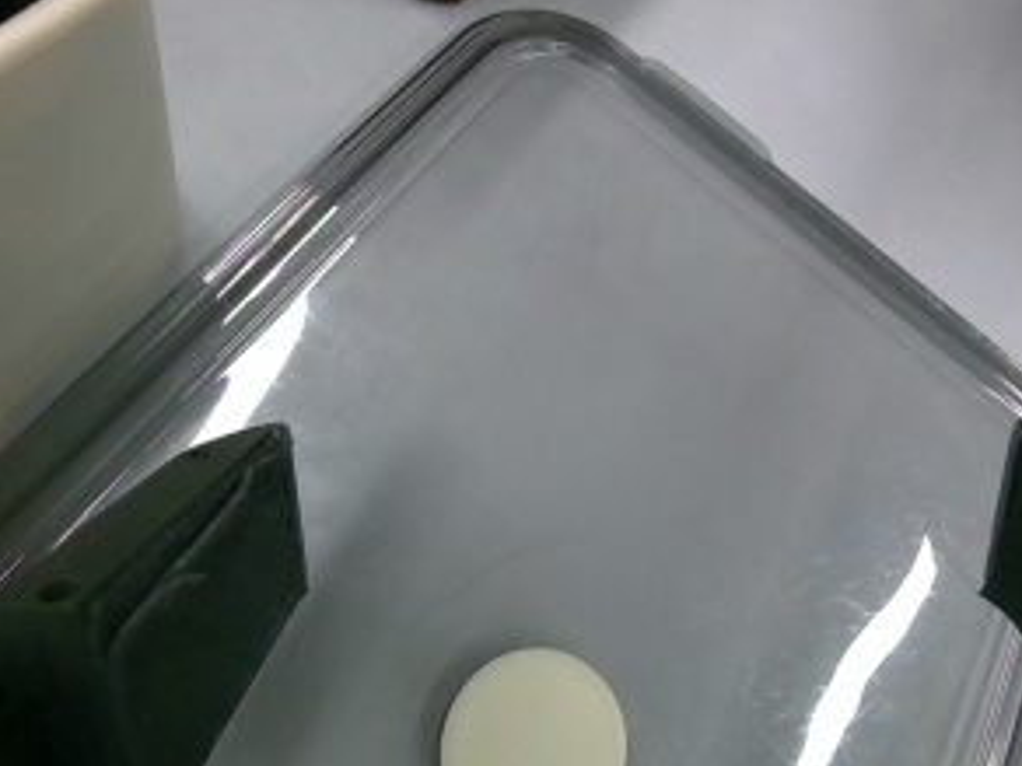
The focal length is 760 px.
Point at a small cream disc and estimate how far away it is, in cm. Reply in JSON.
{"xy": [530, 732], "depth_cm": 13.9}
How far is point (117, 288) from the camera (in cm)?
13.2
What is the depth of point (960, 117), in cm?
23.6
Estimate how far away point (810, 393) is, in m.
0.187
